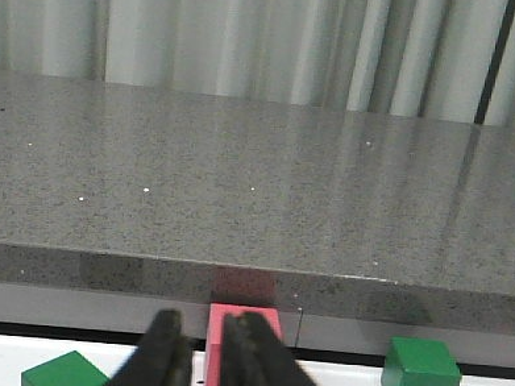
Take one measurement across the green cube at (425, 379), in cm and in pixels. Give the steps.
Real size ~ 6.4 cm
Opposite edges: (383, 374), (459, 383)
Size in pixels = sqrt((459 - 383)**2 + (383 - 374)**2) = 77 px
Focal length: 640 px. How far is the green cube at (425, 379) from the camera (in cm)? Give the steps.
Depth = focal length * real size / size in pixels = 640 * 6.4 / 77 = 53.2 cm
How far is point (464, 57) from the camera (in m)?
1.138
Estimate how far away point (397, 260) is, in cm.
61.8
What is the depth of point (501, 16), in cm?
111.3
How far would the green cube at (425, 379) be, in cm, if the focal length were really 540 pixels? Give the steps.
Depth = focal length * real size / size in pixels = 540 * 6.4 / 77 = 44.9 cm
